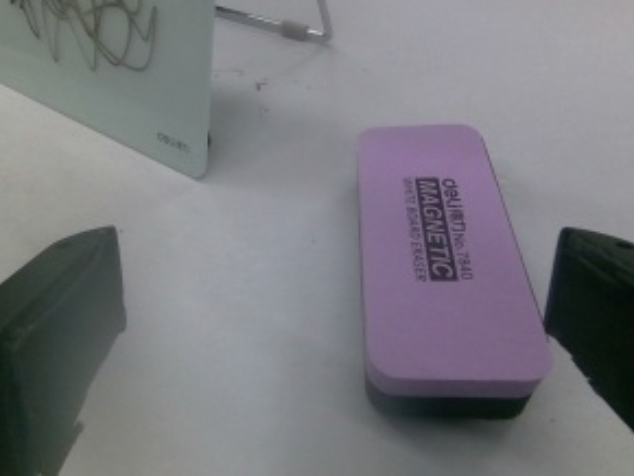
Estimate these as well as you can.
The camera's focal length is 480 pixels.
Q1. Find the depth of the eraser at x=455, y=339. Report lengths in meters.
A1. about 0.134 m

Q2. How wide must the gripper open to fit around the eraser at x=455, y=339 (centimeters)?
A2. about 4.9 cm

